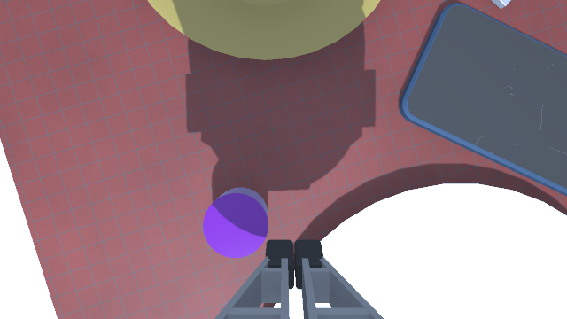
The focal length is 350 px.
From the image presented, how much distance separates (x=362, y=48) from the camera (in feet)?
0.623

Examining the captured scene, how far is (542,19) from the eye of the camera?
19.5 cm

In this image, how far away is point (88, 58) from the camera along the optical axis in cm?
18.2

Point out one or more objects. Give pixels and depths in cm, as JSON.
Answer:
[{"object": "phone", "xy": [493, 94], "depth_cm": 18.6}, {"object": "cylinder", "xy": [236, 222], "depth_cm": 15.7}]

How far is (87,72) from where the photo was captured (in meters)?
0.182

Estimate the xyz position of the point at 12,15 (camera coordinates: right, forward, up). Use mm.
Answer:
(-140, 180, 74)

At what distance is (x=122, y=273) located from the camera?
0.184 m

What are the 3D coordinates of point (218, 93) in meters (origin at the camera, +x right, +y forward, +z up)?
(-0.035, 0.186, 0.035)

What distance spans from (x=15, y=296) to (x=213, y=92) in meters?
0.148

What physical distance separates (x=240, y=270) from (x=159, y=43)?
0.128 metres

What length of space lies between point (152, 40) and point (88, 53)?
0.034m

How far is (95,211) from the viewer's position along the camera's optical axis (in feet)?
0.600

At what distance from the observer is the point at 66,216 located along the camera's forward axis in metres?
0.182

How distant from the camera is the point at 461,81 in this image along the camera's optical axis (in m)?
0.185

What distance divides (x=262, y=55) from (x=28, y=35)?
4.83 inches
